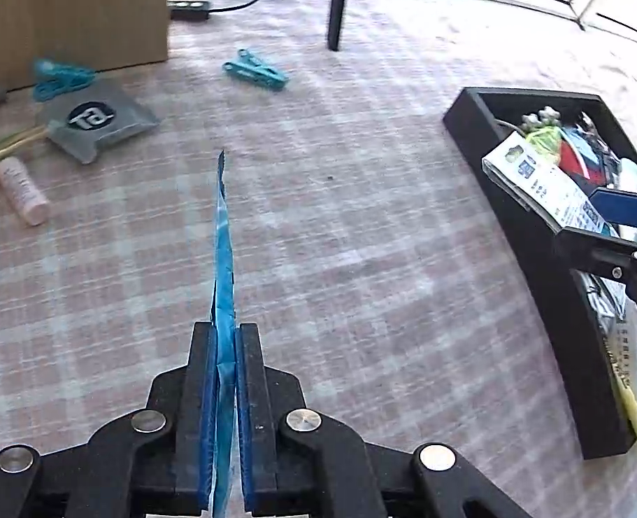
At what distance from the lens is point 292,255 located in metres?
0.287

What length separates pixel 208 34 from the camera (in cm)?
35.5

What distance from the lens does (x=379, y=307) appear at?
29.2 cm

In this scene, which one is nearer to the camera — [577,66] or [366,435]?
[366,435]

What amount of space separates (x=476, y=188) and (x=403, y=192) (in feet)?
0.279

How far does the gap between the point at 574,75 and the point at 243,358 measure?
0.765 meters

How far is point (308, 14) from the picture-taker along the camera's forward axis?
1.364ft

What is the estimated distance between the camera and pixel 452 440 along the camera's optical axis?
0.269 meters

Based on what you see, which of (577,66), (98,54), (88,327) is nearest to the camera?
(88,327)

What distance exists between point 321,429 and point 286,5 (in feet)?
1.489

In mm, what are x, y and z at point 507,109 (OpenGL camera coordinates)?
(208, 150, -408)

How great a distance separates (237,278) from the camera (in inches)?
10.53

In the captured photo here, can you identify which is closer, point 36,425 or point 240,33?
point 36,425

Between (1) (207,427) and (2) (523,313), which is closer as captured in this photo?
(1) (207,427)

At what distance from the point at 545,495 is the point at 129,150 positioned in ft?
1.387

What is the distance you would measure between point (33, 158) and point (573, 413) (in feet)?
1.578

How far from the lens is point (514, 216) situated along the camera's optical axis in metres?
0.350

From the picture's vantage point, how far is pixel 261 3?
40.1 centimetres

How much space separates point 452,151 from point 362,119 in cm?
9.4

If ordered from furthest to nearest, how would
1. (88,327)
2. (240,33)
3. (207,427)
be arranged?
1. (240,33)
2. (88,327)
3. (207,427)

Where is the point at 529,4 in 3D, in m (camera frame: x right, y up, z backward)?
(0.445, 0.470, -0.664)

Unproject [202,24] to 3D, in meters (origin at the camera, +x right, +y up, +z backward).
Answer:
(-0.104, 0.226, -0.359)

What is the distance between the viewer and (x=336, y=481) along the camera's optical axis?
0.218 feet
